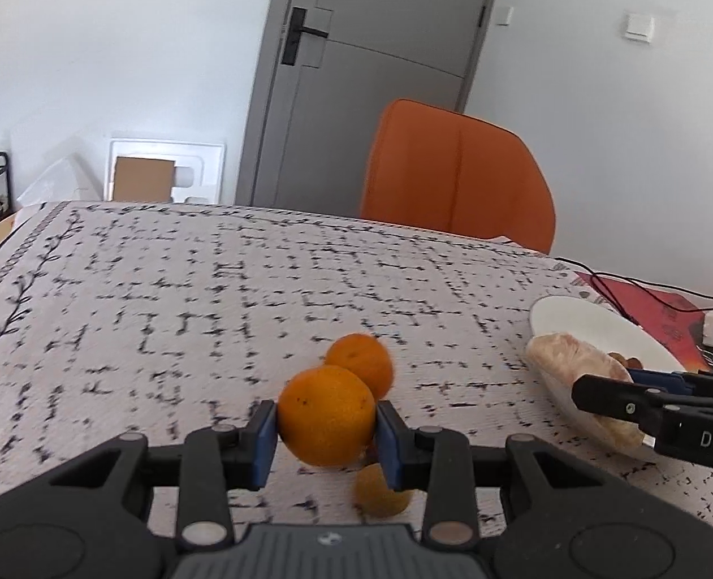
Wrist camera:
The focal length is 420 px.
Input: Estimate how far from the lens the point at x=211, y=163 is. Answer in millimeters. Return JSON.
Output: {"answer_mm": 1517}
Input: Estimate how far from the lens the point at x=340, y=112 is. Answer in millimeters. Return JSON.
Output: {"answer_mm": 1571}
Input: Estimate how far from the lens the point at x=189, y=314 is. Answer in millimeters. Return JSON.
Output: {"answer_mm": 268}
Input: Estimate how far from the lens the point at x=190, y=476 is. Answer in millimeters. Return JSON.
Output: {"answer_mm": 73}
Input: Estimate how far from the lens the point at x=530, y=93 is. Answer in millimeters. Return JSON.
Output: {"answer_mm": 1291}
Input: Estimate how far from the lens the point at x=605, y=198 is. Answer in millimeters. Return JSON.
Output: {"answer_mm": 1014}
